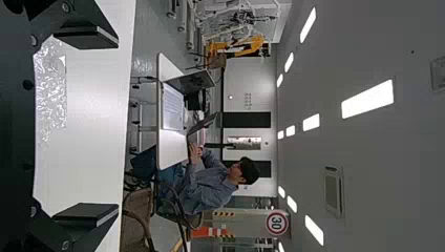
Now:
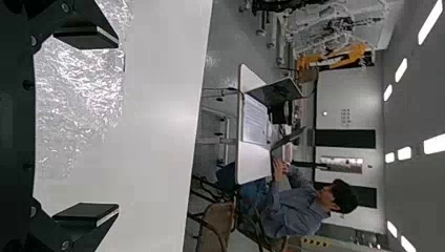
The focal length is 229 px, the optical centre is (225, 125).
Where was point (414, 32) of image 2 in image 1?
[297, 31]
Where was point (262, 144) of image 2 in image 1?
[180, 130]
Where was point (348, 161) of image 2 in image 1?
[250, 139]
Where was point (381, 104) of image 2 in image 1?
[275, 90]
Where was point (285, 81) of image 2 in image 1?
[201, 72]
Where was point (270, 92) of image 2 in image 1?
[186, 82]
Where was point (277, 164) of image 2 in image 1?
[193, 148]
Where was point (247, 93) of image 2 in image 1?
[165, 83]
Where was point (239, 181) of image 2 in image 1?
[161, 167]
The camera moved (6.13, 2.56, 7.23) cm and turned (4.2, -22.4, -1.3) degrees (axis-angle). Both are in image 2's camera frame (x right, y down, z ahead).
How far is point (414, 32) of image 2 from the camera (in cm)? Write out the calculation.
Match in image 1: (297, 31)
Lens distortion: small
With the camera's turn undone = (297, 31) rotated by (-4.2, 22.4, 1.3) degrees = (414, 34)
Disparity in y = 34 - 32 = 2 px, too small to triangulate
Depth by eye ≈ 494.7 cm
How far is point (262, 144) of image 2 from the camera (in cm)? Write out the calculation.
Match in image 1: (180, 130)
Lens distortion: small
With the camera's turn undone = (180, 130) rotated by (-4.2, 22.4, 1.3) degrees = (270, 147)
Disparity in x = 270 - 262 = 8 px, too small to triangulate
Depth by eye ≈ 136.8 cm
